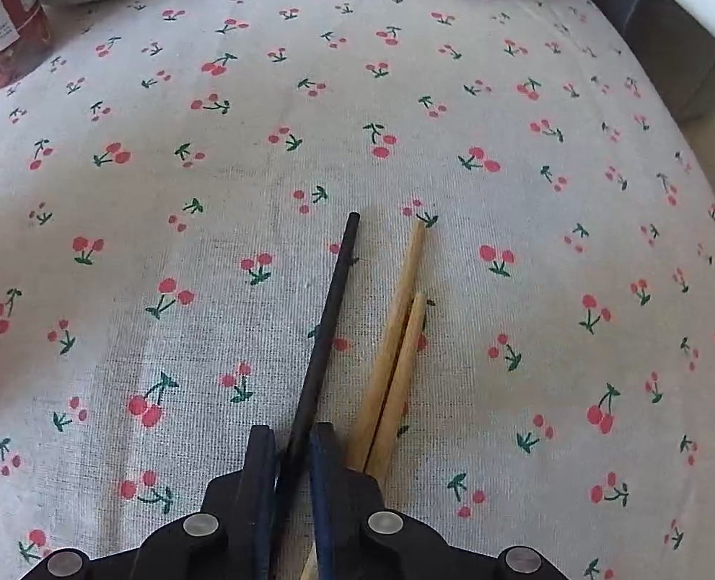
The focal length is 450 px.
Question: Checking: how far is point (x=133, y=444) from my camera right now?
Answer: 4.6 inches

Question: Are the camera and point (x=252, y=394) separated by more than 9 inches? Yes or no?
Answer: no

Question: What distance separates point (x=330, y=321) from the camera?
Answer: 5.4 inches

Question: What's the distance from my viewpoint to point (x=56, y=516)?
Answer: 4.0 inches

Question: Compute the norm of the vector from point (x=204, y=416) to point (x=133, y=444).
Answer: 1.0 inches

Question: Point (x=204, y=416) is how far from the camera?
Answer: 4.8 inches

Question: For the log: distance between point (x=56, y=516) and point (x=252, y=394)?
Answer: 3.0 inches

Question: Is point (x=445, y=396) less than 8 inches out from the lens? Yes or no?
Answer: yes

